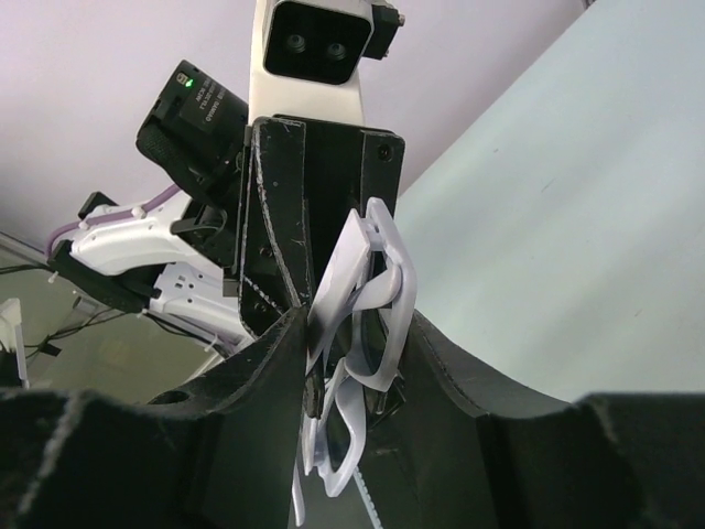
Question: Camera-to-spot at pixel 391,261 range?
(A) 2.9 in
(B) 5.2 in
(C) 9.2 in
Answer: B

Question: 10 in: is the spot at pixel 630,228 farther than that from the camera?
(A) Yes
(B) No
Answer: A

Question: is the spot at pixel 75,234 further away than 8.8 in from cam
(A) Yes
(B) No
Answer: A

